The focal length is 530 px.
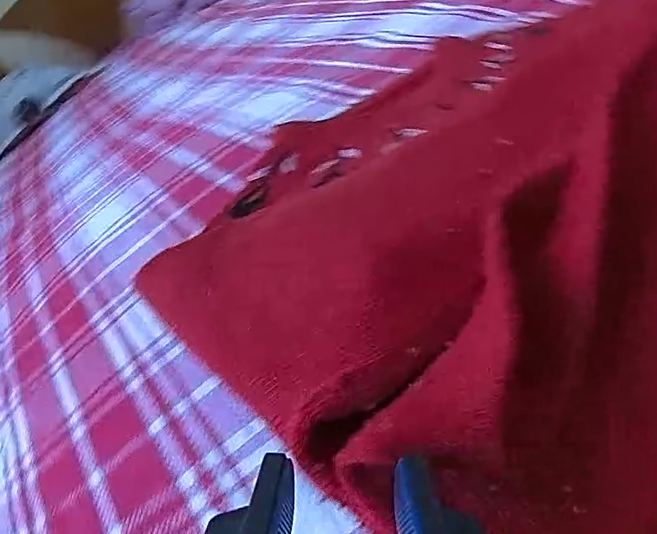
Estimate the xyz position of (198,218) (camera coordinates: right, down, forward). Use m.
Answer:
(-0.083, -0.032, 0.334)

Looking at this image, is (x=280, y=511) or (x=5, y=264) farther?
(x=5, y=264)

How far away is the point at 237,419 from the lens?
0.191m

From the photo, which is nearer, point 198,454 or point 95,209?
point 198,454

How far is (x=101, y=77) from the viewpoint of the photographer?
3.535 ft

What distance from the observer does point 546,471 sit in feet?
0.412

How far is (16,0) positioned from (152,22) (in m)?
0.471

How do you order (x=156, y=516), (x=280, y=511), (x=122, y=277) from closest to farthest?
(x=280, y=511) < (x=156, y=516) < (x=122, y=277)

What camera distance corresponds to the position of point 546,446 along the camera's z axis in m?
0.130

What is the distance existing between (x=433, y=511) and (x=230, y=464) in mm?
104

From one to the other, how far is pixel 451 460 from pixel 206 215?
242 millimetres

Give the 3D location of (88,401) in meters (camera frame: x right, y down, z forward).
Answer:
(-0.118, 0.063, 0.237)

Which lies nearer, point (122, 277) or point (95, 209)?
point (122, 277)

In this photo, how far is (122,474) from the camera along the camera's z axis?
7.54 inches

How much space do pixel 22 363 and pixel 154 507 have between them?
0.182 meters

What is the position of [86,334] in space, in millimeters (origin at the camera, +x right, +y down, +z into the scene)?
(-140, 36, 285)

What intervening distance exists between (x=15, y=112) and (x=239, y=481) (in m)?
1.155

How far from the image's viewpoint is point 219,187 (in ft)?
1.162

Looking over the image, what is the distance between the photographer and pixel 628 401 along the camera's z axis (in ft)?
0.427

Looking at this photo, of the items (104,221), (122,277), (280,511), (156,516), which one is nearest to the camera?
(280,511)

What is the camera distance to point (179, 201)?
0.368m

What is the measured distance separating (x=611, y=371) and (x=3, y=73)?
5.319 ft

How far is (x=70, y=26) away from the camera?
129.7 cm
